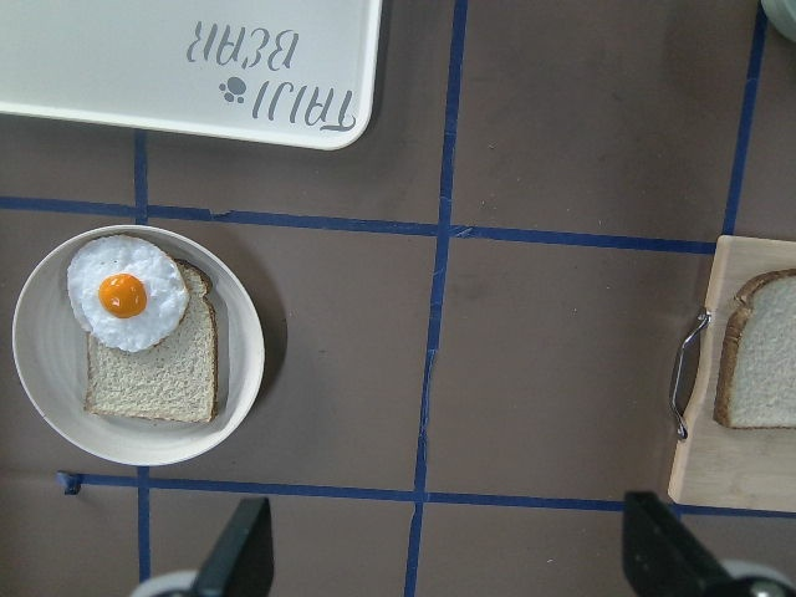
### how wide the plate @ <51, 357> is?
199 mm

